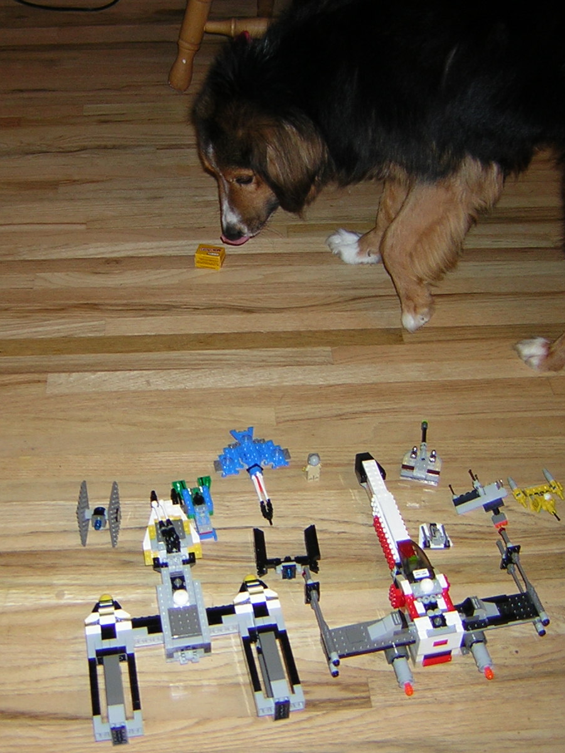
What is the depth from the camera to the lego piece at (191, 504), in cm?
126.0
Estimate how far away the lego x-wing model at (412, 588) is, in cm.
119.6
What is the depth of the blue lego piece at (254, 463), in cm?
130.4
